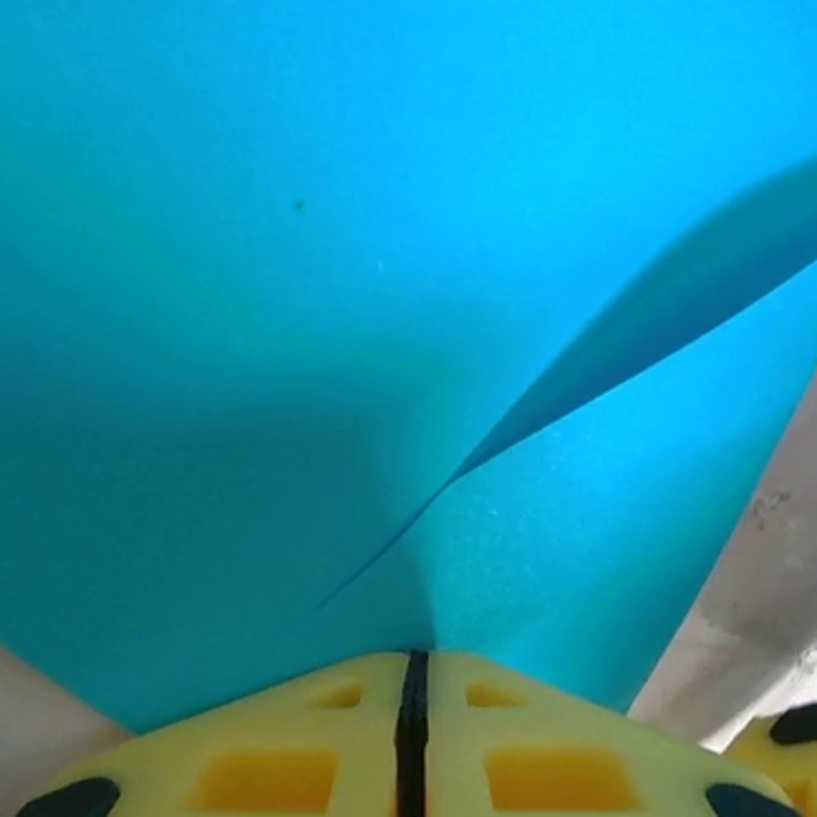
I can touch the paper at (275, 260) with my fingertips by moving 1.0 centimetres to the left, 5.2 centimetres up and 0.8 centimetres back.
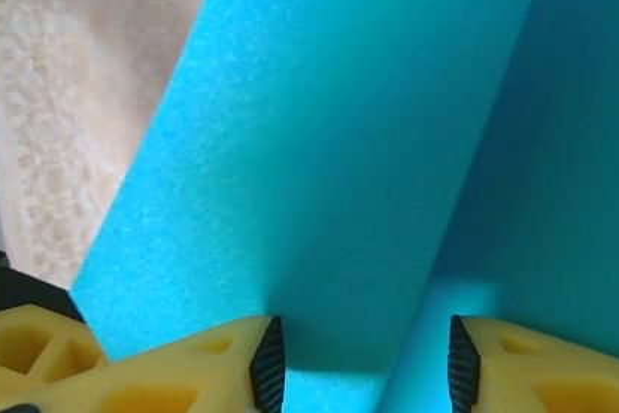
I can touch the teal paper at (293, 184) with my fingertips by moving 1.1 centimetres to the left, 2.7 centimetres up and 0.5 centimetres forward.
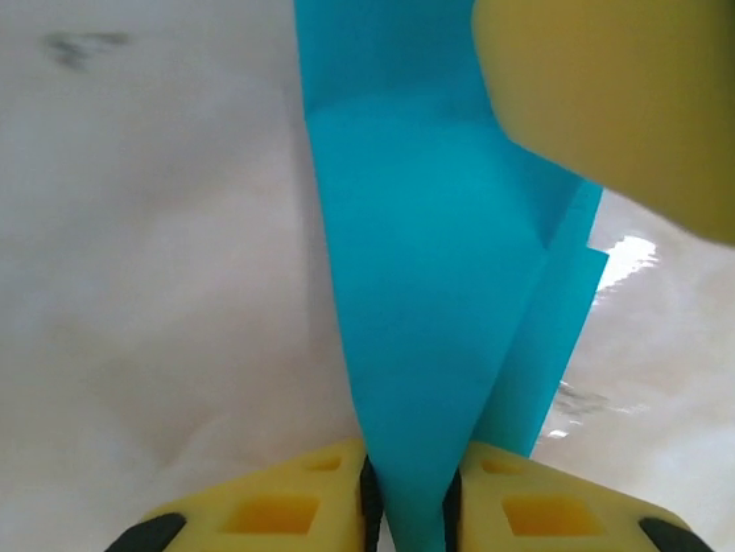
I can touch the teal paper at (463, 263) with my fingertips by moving 0.8 centimetres to the right, 3.8 centimetres up and 0.5 centimetres forward.
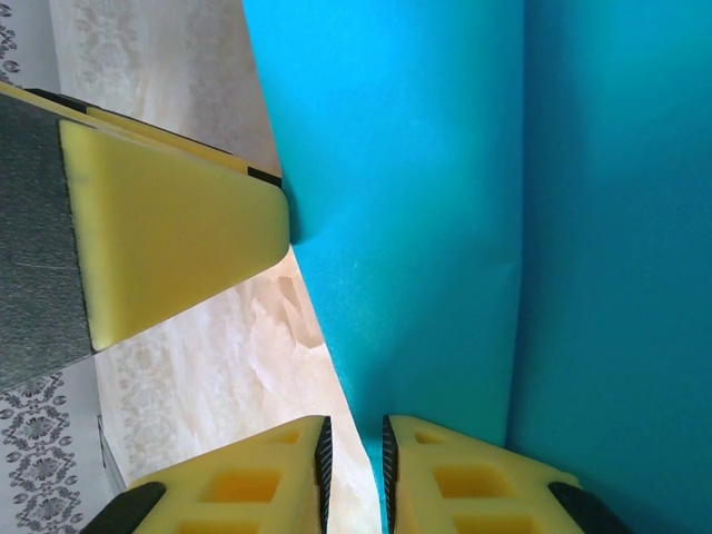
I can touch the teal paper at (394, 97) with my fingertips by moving 0.6 centimetres to the right, 6.7 centimetres up and 1.3 centimetres forward.
